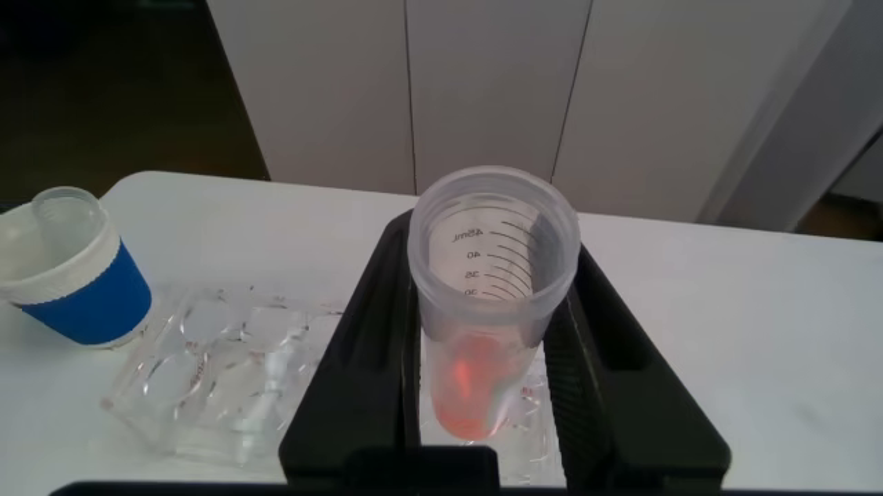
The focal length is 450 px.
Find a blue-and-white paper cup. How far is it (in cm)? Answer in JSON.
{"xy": [76, 269], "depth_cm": 26.5}
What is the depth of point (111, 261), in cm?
28.9
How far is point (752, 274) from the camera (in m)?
0.359
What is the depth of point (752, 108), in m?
0.747
